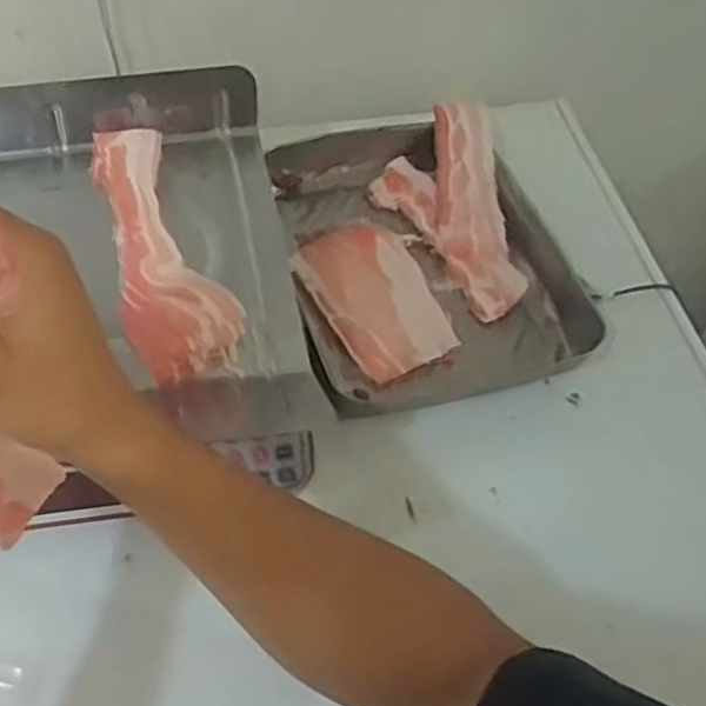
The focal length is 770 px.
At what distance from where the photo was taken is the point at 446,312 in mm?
720

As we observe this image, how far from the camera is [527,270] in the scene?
0.750 m

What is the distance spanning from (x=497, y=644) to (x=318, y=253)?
42.0cm

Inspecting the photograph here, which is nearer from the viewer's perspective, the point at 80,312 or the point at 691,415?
the point at 80,312

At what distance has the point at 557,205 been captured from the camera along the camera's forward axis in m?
0.882

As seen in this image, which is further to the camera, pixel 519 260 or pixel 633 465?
pixel 519 260

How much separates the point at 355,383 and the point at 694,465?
27.7 centimetres

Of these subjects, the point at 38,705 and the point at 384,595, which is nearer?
the point at 384,595

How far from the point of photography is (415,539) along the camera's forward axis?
2.048ft

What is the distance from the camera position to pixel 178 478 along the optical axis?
1.156 ft

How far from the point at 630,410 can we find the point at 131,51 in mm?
583

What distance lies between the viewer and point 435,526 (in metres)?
0.628

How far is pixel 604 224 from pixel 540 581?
0.382 meters

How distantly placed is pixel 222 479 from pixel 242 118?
40.5 centimetres

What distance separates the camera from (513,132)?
3.011ft

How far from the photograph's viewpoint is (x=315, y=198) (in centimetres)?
78.0

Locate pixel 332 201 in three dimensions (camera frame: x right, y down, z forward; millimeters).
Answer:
(-24, -150, 780)

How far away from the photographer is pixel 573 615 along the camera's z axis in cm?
61.8

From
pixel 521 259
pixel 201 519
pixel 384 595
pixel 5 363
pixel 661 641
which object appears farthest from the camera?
pixel 521 259

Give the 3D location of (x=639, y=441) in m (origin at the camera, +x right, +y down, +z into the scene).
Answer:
(0.231, 0.074, 0.690)

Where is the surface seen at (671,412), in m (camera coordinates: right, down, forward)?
(0.258, 0.050, 0.698)

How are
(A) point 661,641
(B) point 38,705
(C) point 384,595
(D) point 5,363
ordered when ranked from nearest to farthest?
1. (D) point 5,363
2. (C) point 384,595
3. (B) point 38,705
4. (A) point 661,641

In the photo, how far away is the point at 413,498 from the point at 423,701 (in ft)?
0.690
